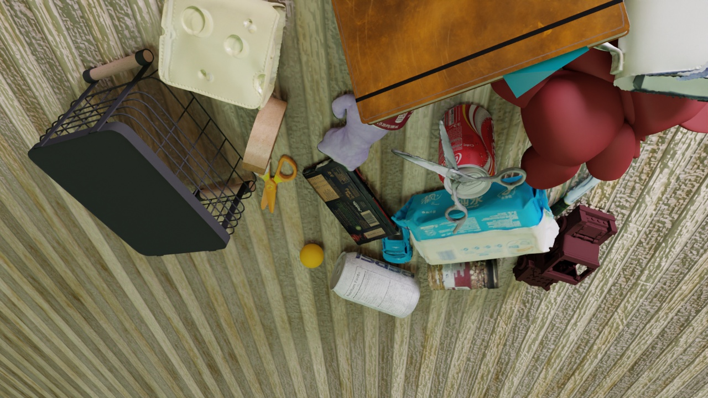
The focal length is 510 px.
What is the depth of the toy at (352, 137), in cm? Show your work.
Edges: (355, 99), (317, 148)
Physical span parallel to the image plane: about 7.7 cm
Span in the image = sqrt((355 - 317)^2 + (148 - 99)^2) = 62 px
Depth = focal length * physical span / span in the image = 510 * 7.7 / 62 = 63.3 cm
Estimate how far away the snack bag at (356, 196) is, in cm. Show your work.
Edges: (321, 161), (380, 239)
Physical span parallel to the image plane: about 14.0 cm
Span in the image = sqrt((380 - 321)^2 + (239 - 161)^2) = 98 px
Depth = focal length * physical span / span in the image = 510 * 14.0 / 98 = 72.9 cm
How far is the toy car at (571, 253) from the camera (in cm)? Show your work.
Edges: (535, 286), (609, 213)
Physical span parallel to the image plane: about 15.0 cm
Span in the image = sqrt((609 - 535)^2 + (286 - 213)^2) = 104 px
Depth = focal length * physical span / span in the image = 510 * 15.0 / 104 = 73.6 cm
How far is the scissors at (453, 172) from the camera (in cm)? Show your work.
Edges: (393, 150), (456, 233)
Physical span parallel to the image plane: about 11.2 cm
Span in the image = sqrt((456 - 393)^2 + (233 - 150)^2) = 104 px
Depth = focal length * physical span / span in the image = 510 * 11.2 / 104 = 54.9 cm
